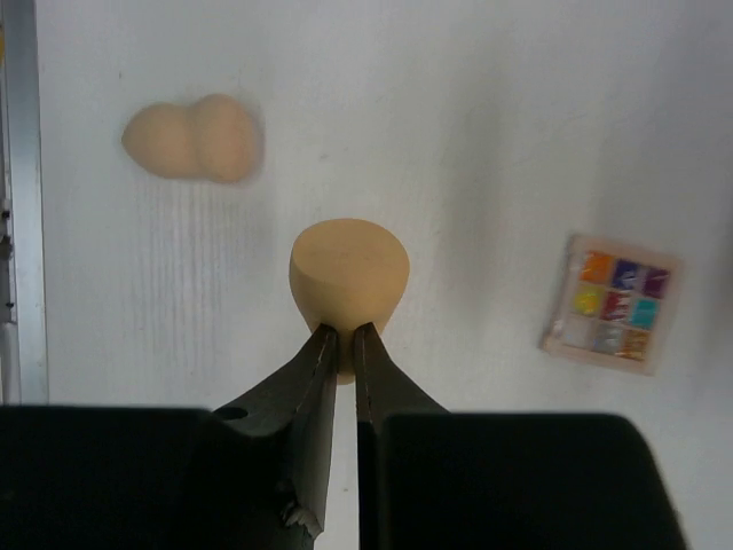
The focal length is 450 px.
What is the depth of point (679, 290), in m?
0.287
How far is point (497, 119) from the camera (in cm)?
25.6
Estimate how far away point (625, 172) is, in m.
0.272
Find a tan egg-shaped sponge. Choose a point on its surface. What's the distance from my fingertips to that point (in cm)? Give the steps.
Where the fingertips would meet: at (347, 331), depth: about 14.9 cm
Tan egg-shaped sponge: at (349, 266), depth: about 13.2 cm
Ahead = object depth - fingertip depth = 13.2 - 14.9 = -1.7 cm
Right of the fingertips: about 0.1 cm
Down from the fingertips: about -2.1 cm
Total distance = sqrt(ahead^2 + right^2 + down^2) = sqrt((-1.7)^2 + 0.1^2 + (-2.1)^2) = 2.7 cm
